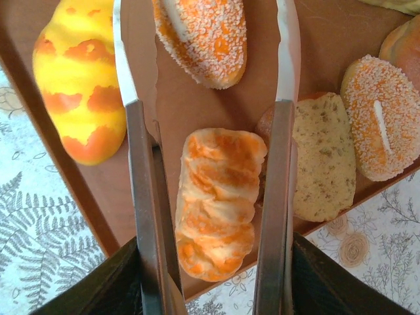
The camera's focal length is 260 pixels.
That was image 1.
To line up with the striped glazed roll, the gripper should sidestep left.
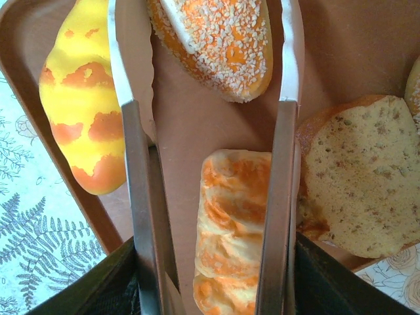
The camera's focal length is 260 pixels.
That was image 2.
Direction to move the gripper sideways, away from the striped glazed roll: right.
